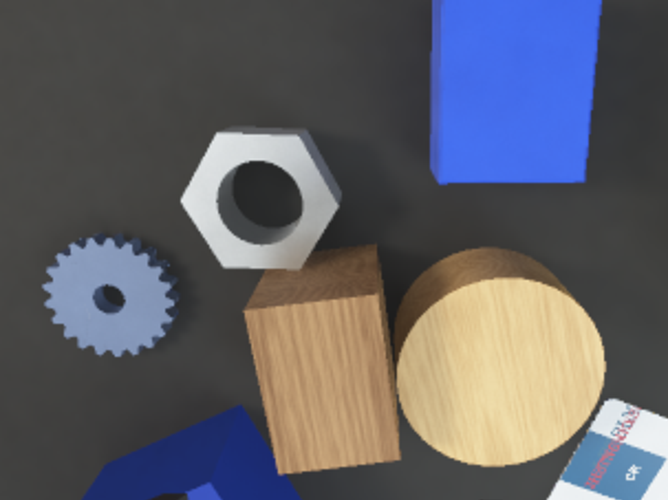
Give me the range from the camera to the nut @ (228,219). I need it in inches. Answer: 7.5 inches
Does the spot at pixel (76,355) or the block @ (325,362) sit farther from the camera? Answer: the spot at pixel (76,355)
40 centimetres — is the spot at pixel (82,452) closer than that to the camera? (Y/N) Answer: Y
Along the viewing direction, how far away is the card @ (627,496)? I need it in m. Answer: 0.223 metres
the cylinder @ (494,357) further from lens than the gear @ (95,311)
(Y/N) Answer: N
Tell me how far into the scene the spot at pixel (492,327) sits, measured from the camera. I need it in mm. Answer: 176 millimetres
